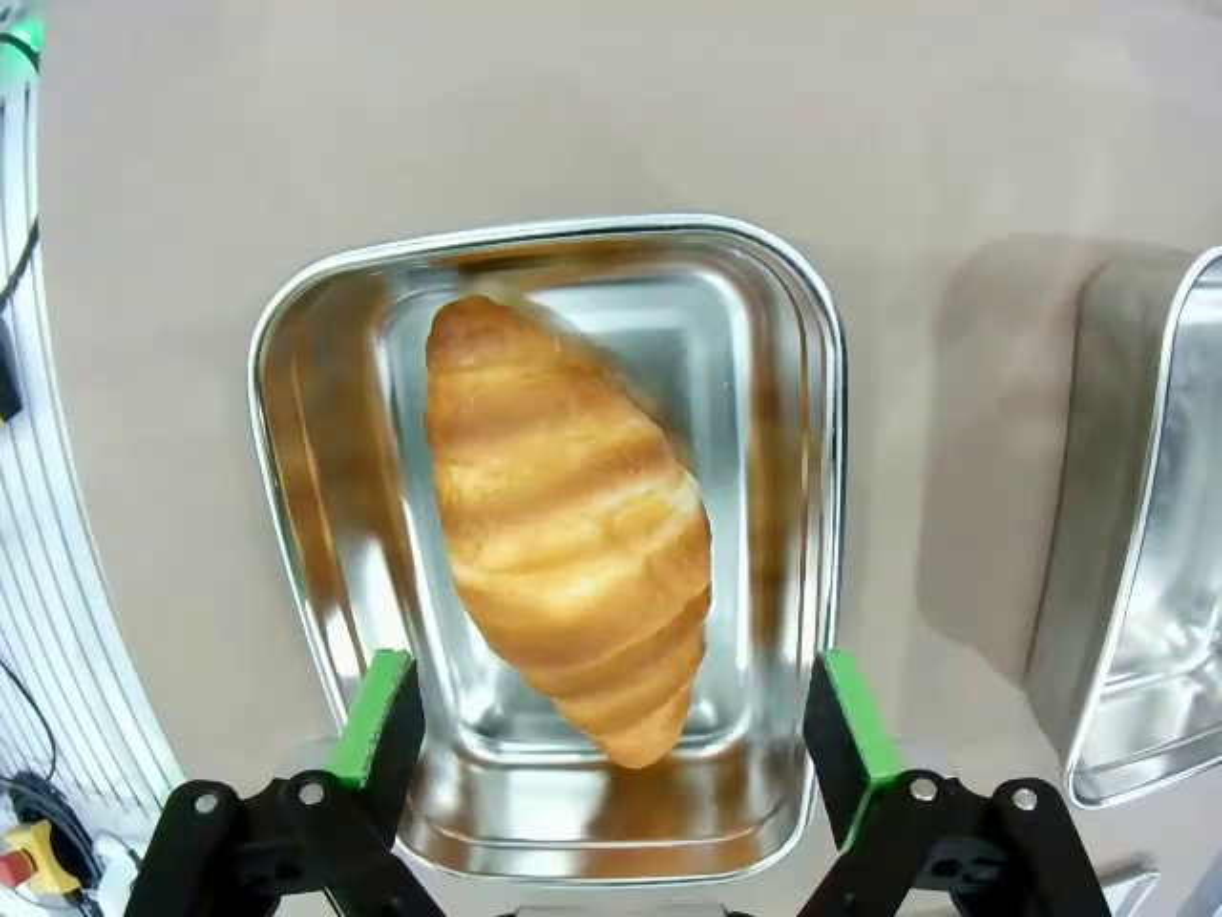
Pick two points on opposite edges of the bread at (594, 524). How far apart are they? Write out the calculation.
Physical span ≈ 6.4 cm
Opposite edges: (447, 550), (703, 506)
Span in the image = √((703 - 447)² + (550 - 506)²) = 260 px
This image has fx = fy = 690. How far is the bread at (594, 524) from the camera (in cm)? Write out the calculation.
Distance from the camera = focal length · physical span / span in the image = 690 · 6.4 / 260 = 17.0 cm
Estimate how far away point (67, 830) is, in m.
0.486
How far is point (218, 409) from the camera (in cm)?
19.9
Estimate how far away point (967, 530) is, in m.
0.200
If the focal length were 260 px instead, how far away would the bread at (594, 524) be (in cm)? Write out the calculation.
Distance from the camera = focal length · physical span / span in the image = 260 · 6.4 / 260 = 6.4 cm
